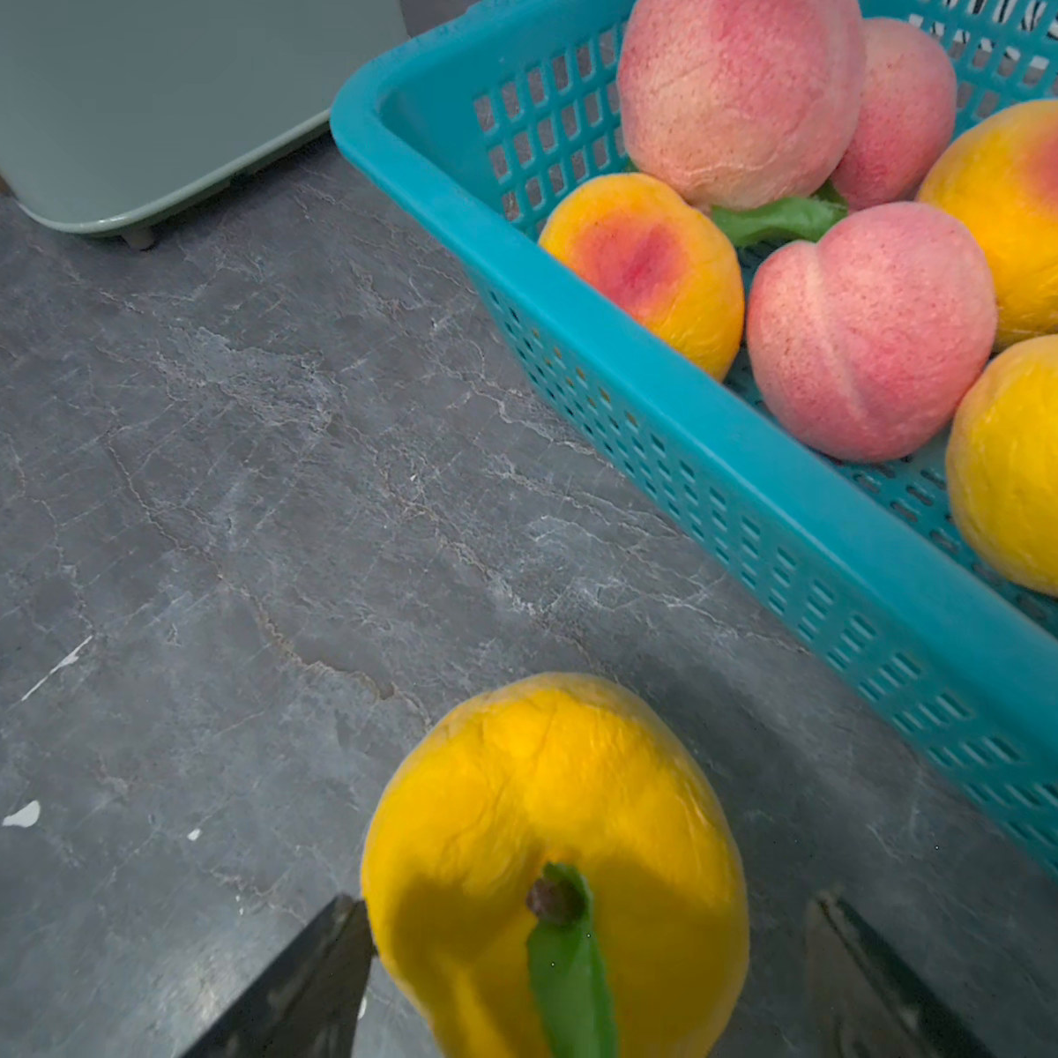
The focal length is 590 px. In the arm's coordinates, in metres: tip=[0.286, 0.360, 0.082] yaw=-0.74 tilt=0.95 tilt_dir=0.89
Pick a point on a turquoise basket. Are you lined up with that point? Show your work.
Turquoise basket: at (764, 512)
Where the gripper would land if it went straight down: (593, 864)
Error right in the picture ≈ 0.030 m
Error up in the picture ≈ 0.045 m
Picture right, in the arm's axes = (cos(yaw), sin(yaw)) = (cos(-0.74), sin(-0.74)) = (0.738, -0.674)
Picture up, in the arm's axes = (-sin(yaw), cos(yaw)) = (0.674, 0.738)
Move = error right × picture right + error up × picture up = 0.030 × (0.738, -0.674) + 0.045 × (0.674, 0.738) = (0.052, 0.013) m
New position = tip + move = (0.286, 0.360) + (0.052, 0.013) = (0.338, 0.373) m
Length of the move = √(0.052² + 0.013²) = 0.054 m
Lined up (within 0.02 m)? 0.054 ≥ 0.02, so no
